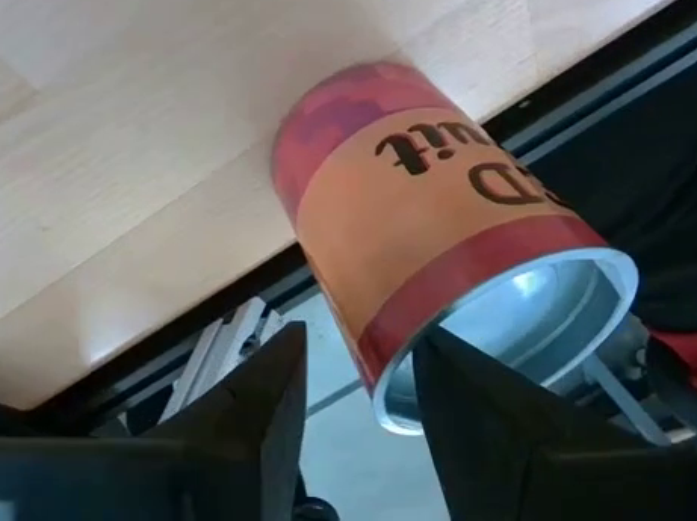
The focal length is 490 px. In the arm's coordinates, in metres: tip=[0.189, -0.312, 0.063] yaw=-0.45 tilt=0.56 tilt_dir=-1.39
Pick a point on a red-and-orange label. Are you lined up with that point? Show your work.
Red-and-orange label: pixel (430, 234)
Going straight down, the gripper lands at: (357, 339)
Error right in the picture ≈ 0.014 m
Error up in the picture ≈ 0.026 m
Picture right, in the arm's axes = (cos(yaw), sin(yaw)) = (cos(-0.45), sin(-0.45)) = (0.900, -0.435)
Picture up, in the arm's axes = (-sin(yaw), cos(yaw)) = (0.435, 0.900)
Move = error right × picture right + error up × picture up = 0.014 × (0.900, -0.435) + 0.026 × (0.435, 0.900) = (0.024, 0.017) m
Target = tip + move = (0.189, -0.312) + (0.024, 0.017) = (0.213, -0.295) m
Length of the move = √(0.024² + 0.017²) = 0.029 m
Lined up (within 0.02 m)? 0.029 ≥ 0.02, so no
